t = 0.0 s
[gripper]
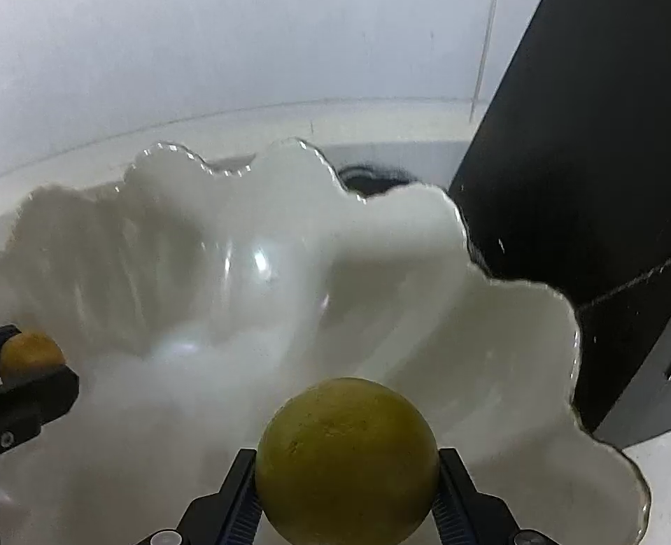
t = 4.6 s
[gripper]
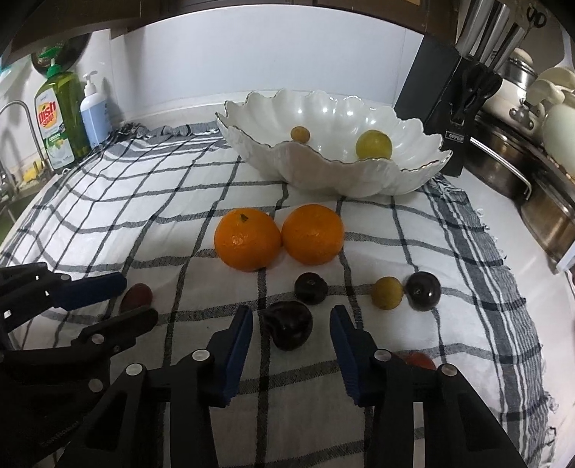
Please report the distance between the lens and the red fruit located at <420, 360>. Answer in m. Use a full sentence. The red fruit located at <420, 360> sits 0.109 meters from the camera.
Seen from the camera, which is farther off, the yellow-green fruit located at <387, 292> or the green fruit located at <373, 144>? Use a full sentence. Between the yellow-green fruit located at <387, 292> and the green fruit located at <373, 144>, the one lying at greater depth is the green fruit.
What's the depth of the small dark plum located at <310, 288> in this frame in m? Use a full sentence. From the lens, the small dark plum located at <310, 288> is about 0.146 meters away.
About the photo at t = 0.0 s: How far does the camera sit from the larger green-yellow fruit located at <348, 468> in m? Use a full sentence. The estimated depth of the larger green-yellow fruit located at <348, 468> from the camera is 0.086 meters.
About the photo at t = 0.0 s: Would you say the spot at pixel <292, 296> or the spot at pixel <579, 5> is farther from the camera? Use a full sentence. Of the spot at pixel <292, 296> and the spot at pixel <579, 5>, the one with the larger depth is the spot at pixel <292, 296>.
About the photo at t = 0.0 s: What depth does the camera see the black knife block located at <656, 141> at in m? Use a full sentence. Seen from the camera, the black knife block located at <656, 141> lies at a depth of 0.087 meters.
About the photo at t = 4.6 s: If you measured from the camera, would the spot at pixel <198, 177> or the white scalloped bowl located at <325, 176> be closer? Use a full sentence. From the camera's viewpoint, the closer of the spot at pixel <198, 177> and the white scalloped bowl located at <325, 176> is the white scalloped bowl located at <325, 176>.
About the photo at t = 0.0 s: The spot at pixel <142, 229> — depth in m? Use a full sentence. The spot at pixel <142, 229> lies at roughly 0.186 meters from the camera.
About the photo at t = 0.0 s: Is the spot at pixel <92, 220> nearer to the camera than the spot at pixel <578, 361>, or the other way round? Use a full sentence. Of the spot at pixel <578, 361> and the spot at pixel <92, 220>, the camera is closer to the spot at pixel <578, 361>.
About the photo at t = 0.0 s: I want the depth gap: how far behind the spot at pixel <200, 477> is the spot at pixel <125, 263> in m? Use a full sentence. The difference in camera distance, the spot at pixel <125, 263> minus the spot at pixel <200, 477>, is 0.038 meters.
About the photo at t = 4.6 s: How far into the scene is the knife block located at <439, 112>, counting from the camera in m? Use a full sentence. Seen from the camera, the knife block located at <439, 112> lies at a depth of 0.255 meters.
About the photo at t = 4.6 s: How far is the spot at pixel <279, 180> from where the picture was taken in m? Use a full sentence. The estimated depth of the spot at pixel <279, 180> from the camera is 0.256 meters.
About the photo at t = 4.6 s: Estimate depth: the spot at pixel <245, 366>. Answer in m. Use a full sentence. The distance from the camera to the spot at pixel <245, 366> comes out to 0.118 meters.
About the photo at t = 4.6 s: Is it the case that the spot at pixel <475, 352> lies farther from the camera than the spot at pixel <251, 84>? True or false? False
